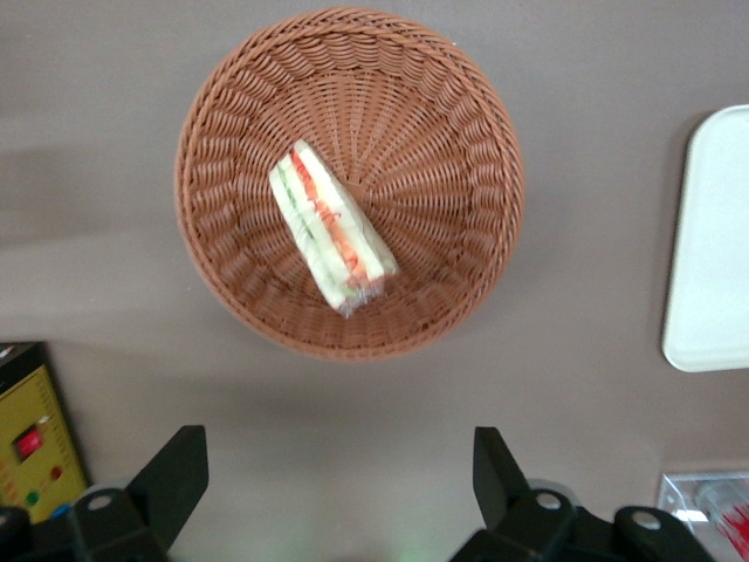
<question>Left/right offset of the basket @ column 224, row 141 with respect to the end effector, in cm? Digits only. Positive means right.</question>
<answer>-11.9</answer>
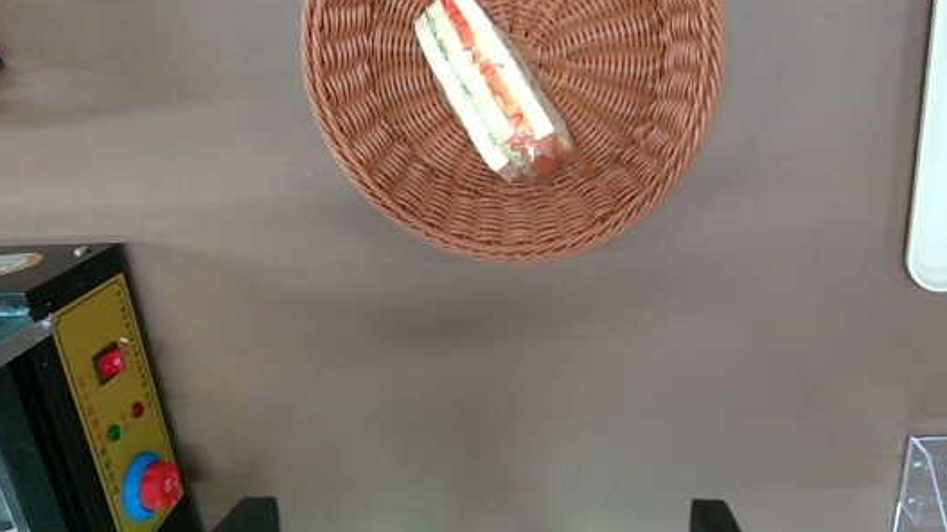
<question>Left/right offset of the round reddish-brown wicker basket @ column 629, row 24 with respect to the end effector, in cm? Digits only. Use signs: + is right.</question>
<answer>7.9</answer>
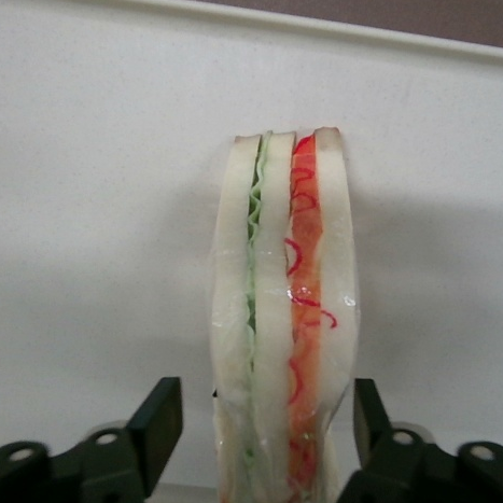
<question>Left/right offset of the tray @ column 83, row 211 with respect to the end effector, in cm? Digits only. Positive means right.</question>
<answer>-8.9</answer>
